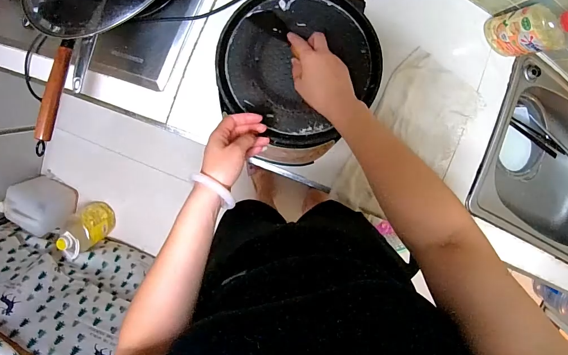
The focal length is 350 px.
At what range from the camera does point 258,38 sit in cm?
56.5

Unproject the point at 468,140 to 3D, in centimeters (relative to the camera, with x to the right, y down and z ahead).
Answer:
(37.2, -7.8, 62.7)

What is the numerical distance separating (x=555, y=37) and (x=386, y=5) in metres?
0.35

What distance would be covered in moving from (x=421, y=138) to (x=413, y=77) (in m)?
0.12

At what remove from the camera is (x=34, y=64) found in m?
0.58

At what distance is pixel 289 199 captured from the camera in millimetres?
1270

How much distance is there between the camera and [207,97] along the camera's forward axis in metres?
0.61

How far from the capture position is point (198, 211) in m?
0.40

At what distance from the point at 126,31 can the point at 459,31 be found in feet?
2.18

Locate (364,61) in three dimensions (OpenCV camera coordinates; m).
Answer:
(0.138, -0.199, 0.561)

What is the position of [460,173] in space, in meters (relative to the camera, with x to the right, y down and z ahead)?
(0.355, -0.012, 0.634)

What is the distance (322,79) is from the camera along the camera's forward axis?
43.1cm

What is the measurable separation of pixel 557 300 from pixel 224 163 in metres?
1.67

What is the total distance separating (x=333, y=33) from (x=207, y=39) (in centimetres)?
22.9

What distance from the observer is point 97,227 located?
3.864ft

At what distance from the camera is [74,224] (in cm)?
107.9

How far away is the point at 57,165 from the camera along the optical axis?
1250 millimetres

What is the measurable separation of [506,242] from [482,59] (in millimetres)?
410
